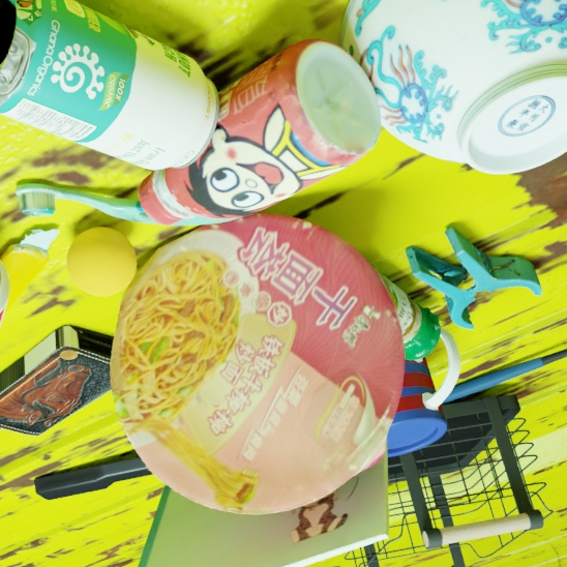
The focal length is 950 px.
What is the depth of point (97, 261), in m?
0.530
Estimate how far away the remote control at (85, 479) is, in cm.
86.8
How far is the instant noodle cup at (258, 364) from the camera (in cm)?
59.2
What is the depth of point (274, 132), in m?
0.440
